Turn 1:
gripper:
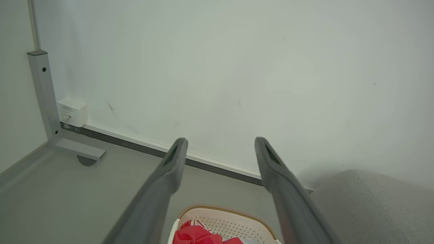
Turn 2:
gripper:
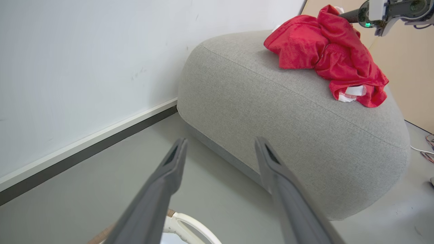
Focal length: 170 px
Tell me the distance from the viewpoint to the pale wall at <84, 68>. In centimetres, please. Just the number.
34

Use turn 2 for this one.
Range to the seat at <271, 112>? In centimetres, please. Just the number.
34

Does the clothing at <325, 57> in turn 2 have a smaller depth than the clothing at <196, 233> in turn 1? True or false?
true

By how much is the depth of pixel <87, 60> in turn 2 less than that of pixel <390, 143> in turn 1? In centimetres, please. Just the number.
31

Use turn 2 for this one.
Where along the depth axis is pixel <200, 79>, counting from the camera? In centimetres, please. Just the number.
41

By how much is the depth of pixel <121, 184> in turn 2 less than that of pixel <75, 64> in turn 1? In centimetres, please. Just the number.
13

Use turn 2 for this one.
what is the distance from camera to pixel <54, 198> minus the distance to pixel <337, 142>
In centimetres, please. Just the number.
7

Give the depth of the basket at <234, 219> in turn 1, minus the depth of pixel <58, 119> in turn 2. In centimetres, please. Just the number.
15

